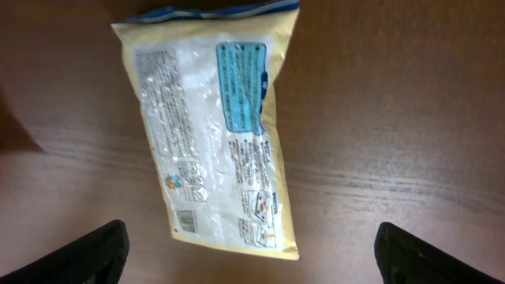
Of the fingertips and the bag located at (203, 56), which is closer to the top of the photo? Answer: the bag located at (203, 56)
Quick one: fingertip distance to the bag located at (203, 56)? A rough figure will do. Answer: 12cm
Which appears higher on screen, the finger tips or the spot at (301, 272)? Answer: the finger tips
